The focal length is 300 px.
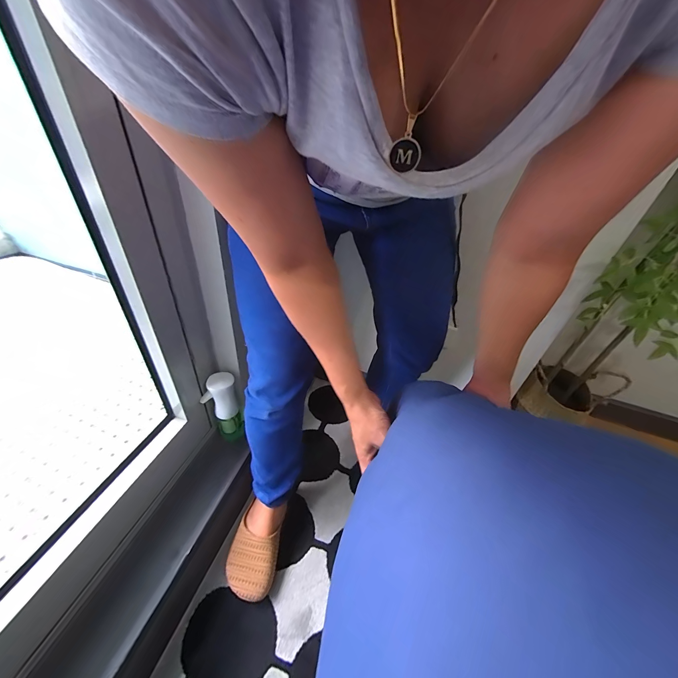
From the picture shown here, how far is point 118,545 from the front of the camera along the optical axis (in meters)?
0.525

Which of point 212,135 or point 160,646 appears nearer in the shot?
point 212,135

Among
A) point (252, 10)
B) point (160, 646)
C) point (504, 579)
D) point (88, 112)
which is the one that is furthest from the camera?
point (504, 579)

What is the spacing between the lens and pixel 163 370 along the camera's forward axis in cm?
53.7

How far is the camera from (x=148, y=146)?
37.8cm

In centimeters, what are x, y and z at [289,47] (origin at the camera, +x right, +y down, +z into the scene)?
(-2.3, -13.4, 13.7)

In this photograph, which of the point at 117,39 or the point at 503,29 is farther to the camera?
the point at 503,29

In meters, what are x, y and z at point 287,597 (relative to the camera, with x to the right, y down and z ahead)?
(-0.098, 0.495, 0.571)

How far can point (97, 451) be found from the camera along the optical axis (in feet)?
2.590

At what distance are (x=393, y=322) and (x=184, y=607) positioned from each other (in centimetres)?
64.6

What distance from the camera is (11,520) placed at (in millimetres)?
659

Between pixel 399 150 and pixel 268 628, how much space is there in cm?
74.4

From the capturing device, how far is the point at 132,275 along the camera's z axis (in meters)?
0.411

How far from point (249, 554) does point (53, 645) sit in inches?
11.23

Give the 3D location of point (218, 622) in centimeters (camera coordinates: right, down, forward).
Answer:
(-21.5, 50.6, 53.3)

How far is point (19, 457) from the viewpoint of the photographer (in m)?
0.766

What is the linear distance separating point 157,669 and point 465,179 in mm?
808

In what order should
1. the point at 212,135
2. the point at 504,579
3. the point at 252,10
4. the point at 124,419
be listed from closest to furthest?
the point at 252,10 < the point at 212,135 < the point at 504,579 < the point at 124,419

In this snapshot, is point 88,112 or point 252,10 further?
point 88,112

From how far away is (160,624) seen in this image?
19.59 inches

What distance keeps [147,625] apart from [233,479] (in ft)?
0.791

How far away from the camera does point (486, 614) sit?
541mm

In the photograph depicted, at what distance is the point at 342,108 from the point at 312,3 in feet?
0.129
